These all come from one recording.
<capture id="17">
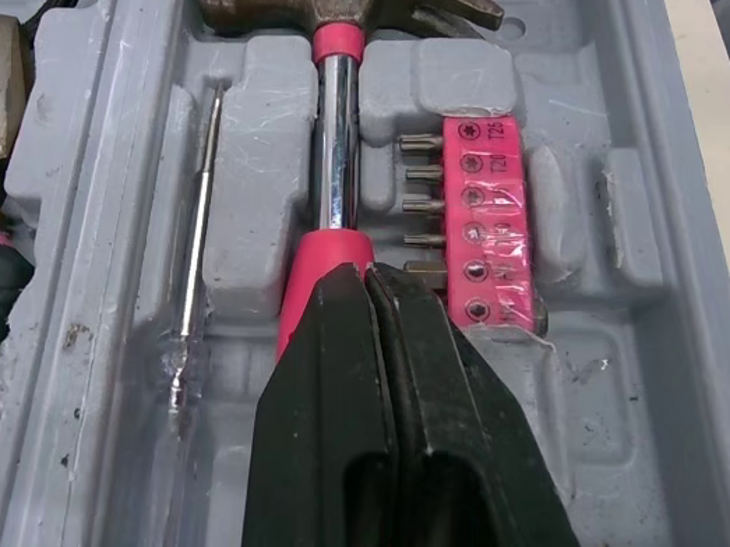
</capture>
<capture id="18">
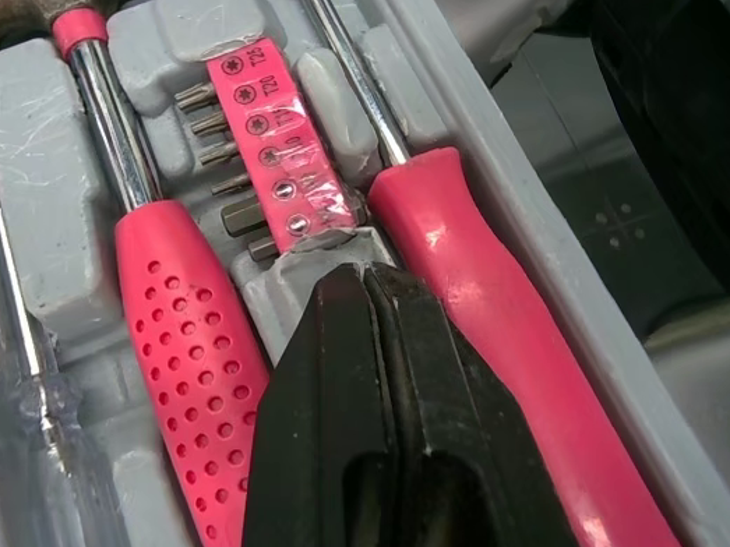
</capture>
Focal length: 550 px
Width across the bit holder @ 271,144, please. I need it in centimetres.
~1.5 cm
